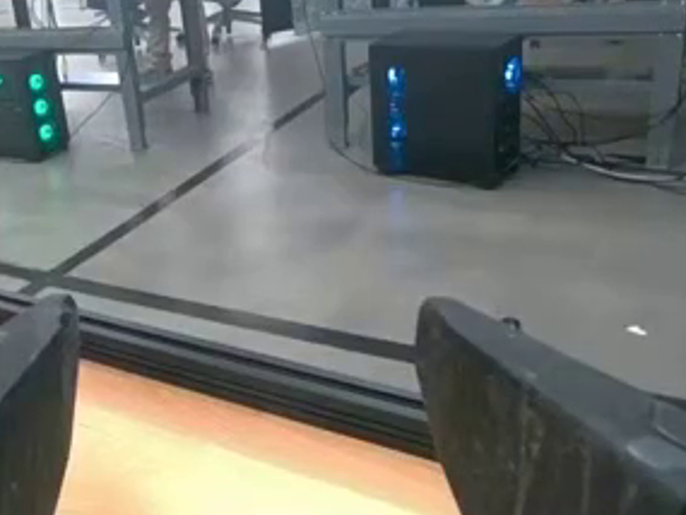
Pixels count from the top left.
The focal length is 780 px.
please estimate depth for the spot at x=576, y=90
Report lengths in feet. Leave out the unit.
10.9
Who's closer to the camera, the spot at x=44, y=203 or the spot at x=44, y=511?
spot at x=44, y=511
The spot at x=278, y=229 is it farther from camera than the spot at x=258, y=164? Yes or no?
No
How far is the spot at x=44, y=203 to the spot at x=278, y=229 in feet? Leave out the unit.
3.2
